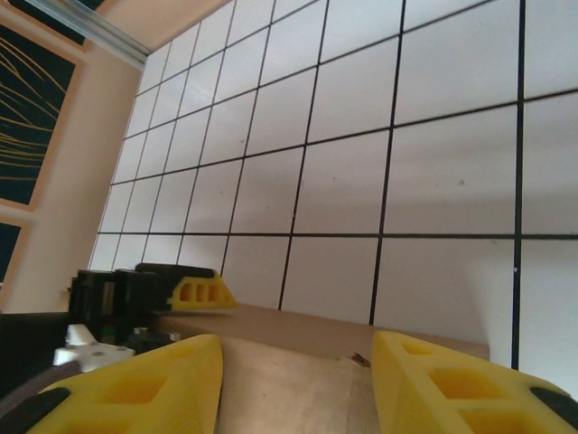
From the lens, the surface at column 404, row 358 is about 74 mm away.
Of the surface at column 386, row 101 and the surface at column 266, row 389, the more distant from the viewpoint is the surface at column 386, row 101.
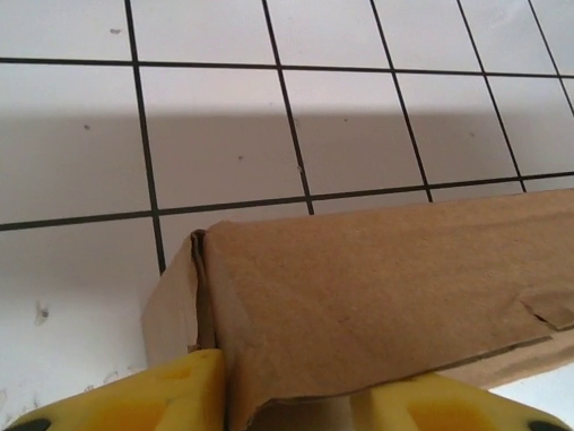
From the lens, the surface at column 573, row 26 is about 472 mm away.
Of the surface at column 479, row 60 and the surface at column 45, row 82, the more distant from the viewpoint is the surface at column 479, row 60.
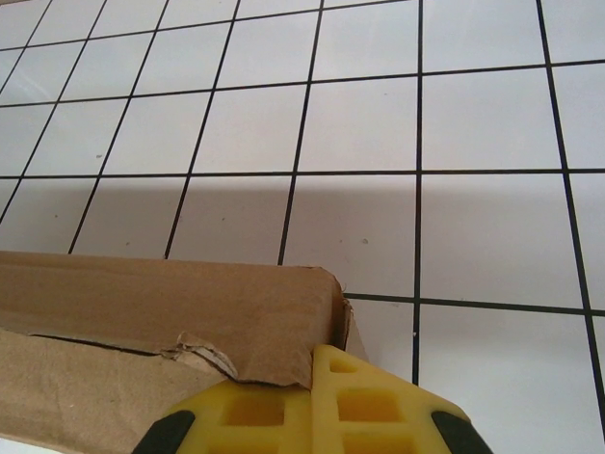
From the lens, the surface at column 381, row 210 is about 287 mm away.
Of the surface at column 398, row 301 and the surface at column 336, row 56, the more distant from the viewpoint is the surface at column 336, row 56.
